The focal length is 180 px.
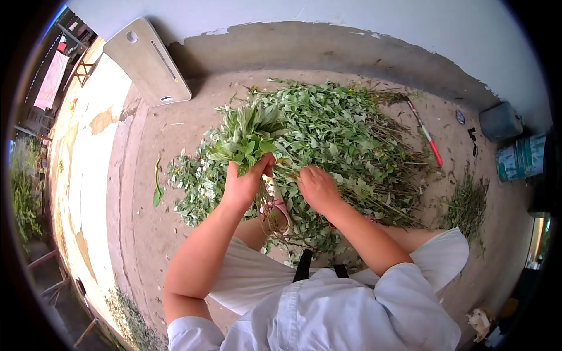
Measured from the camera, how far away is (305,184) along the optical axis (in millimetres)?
366

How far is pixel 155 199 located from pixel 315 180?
89.8 centimetres

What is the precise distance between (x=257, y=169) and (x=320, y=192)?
0.148m

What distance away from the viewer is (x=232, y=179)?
0.264m

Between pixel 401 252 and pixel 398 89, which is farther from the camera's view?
pixel 398 89

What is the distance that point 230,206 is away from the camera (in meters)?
0.257

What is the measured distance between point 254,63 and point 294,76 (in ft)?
0.706

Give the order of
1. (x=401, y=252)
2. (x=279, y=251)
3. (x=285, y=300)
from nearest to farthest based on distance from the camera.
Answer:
(x=285, y=300) < (x=401, y=252) < (x=279, y=251)

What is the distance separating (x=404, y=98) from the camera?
0.742 metres

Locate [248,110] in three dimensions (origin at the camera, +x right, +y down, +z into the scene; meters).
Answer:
(-0.051, -0.086, 0.242)

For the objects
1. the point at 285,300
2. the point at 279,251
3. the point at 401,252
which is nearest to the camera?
the point at 285,300

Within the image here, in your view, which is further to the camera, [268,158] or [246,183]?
[268,158]

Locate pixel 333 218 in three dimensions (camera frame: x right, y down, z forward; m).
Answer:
(0.100, 0.096, 0.350)

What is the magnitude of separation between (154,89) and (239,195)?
3.205 feet

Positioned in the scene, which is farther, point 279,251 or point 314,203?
point 279,251

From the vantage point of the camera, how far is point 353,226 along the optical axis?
32.6 centimetres

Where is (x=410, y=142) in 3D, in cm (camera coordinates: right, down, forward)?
(62.3, -14.5, 71.9)

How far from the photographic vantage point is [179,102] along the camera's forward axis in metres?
0.867

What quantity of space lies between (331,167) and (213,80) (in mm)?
788

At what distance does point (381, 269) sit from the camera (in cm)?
29.6

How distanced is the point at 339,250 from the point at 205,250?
0.622 meters

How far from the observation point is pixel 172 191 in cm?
79.6

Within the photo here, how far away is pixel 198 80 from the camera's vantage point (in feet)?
2.810
